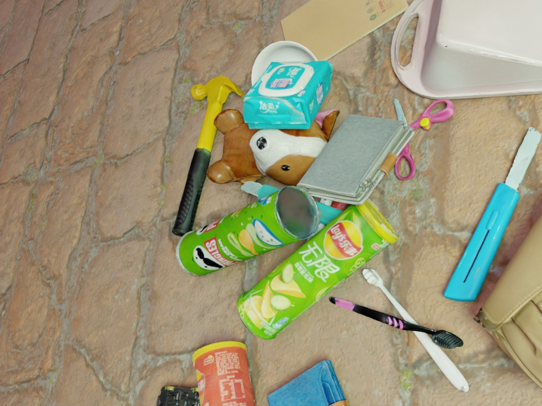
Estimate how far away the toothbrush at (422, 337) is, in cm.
58.3
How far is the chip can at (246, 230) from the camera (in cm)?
70.2
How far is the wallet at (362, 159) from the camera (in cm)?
64.9
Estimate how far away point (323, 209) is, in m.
0.690
